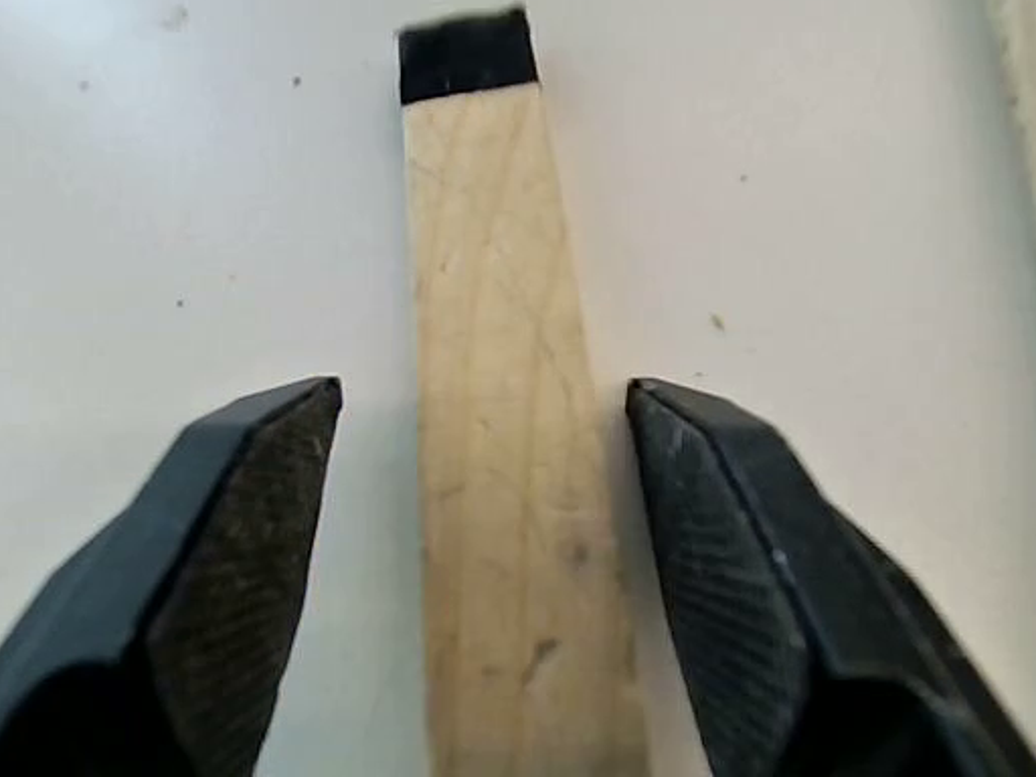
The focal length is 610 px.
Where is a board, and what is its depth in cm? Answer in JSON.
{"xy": [533, 691], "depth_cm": 7.9}
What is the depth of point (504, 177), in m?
0.105
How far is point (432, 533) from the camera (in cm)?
8.8
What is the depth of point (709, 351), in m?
0.108
